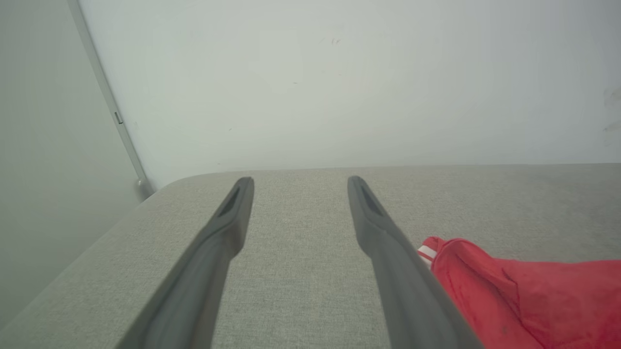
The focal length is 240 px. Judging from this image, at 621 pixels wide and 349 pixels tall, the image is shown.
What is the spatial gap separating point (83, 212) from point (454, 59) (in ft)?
3.442

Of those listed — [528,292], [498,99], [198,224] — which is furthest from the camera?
[498,99]

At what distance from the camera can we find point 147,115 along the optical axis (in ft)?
2.386

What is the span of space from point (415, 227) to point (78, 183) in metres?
0.813

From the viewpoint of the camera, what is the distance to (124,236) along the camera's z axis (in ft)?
1.200

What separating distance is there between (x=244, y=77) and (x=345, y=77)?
0.274 metres

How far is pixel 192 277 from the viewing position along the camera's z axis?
2.45 inches

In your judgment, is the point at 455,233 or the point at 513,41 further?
the point at 513,41

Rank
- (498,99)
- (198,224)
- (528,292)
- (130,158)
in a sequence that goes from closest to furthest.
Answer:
(528,292)
(198,224)
(498,99)
(130,158)

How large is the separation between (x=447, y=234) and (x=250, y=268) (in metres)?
0.246

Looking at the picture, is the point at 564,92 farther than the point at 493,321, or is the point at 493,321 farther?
the point at 564,92

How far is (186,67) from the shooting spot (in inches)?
25.66

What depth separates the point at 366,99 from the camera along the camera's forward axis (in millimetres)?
639

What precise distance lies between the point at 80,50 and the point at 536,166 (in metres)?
1.121

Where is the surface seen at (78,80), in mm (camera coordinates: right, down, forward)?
(-617, -232, 602)

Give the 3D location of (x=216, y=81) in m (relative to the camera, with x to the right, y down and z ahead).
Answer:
(-0.262, -0.239, 0.660)

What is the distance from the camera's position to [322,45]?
1.949 ft

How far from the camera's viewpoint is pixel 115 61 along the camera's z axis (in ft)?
2.169

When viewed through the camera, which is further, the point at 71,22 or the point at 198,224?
the point at 71,22

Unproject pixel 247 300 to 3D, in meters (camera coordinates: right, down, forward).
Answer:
(-0.065, 0.137, 0.241)

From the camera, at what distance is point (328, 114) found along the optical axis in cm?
66.7

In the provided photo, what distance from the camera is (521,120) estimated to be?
0.619m

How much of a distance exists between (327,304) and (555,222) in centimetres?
31.9
